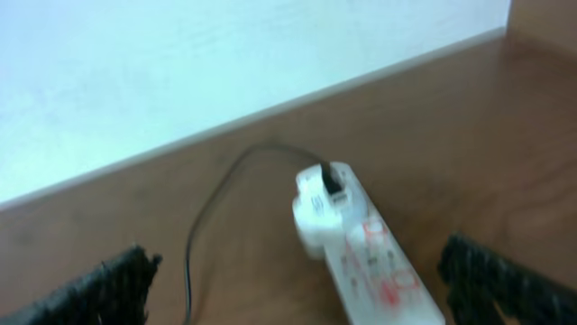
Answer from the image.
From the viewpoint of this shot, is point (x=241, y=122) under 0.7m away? yes
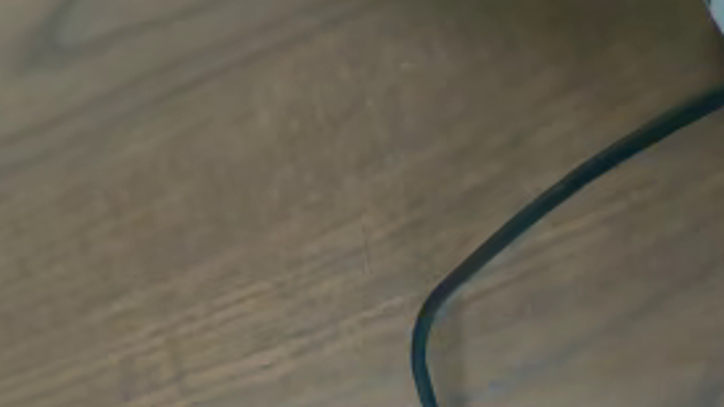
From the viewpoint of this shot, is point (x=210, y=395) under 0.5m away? yes
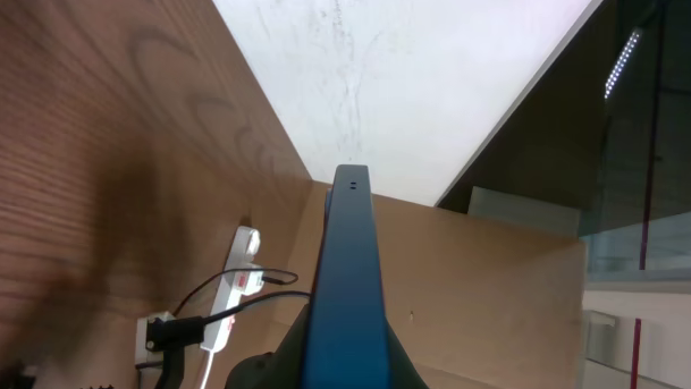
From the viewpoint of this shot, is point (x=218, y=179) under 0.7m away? yes
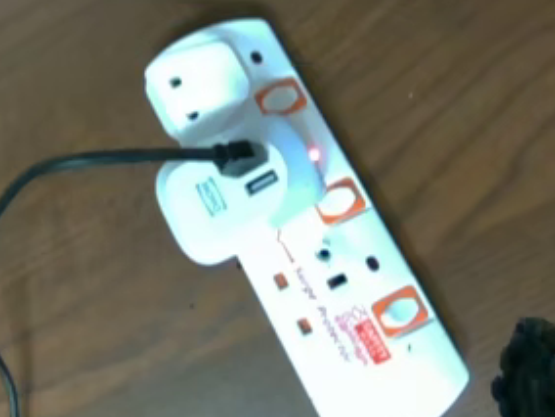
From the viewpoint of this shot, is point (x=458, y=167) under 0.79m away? yes
